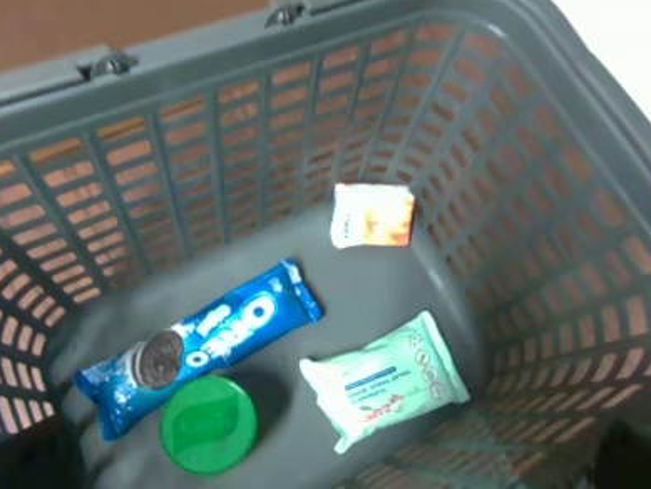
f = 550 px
pixel (449, 223) depth estimate (metres)	0.50
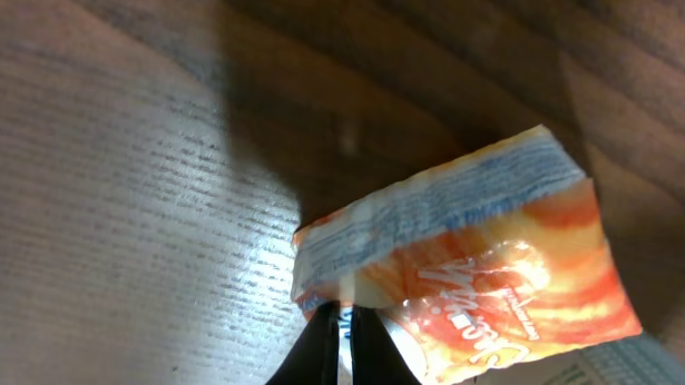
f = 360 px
pixel (624, 309) depth estimate (metres)	0.08
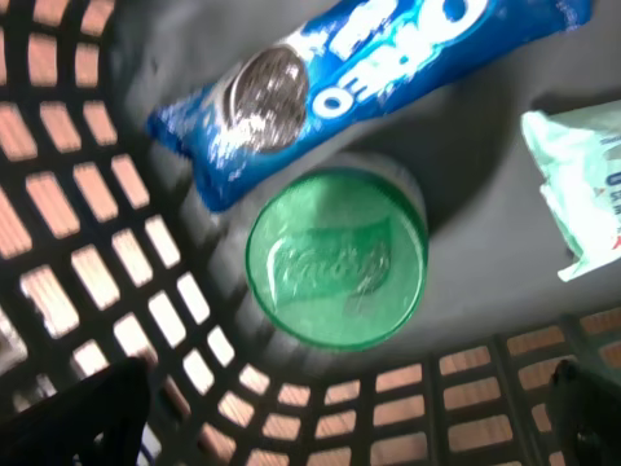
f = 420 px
pixel (250, 370) depth estimate (metres)	0.25
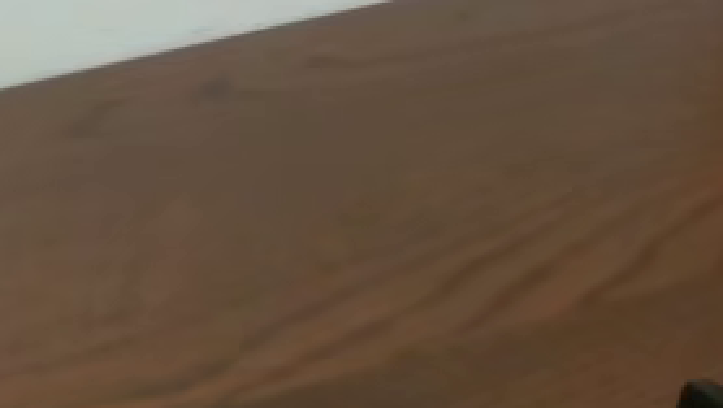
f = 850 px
pixel (648, 323) depth estimate (metres)	0.34
